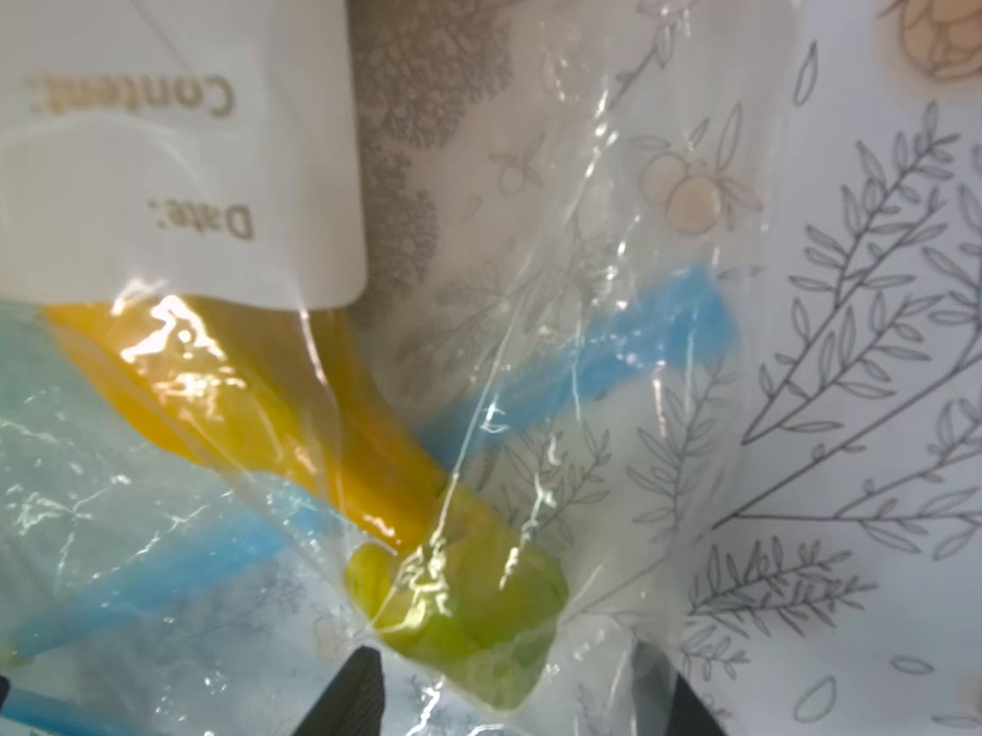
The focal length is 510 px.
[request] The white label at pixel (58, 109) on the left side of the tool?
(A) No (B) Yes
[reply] B
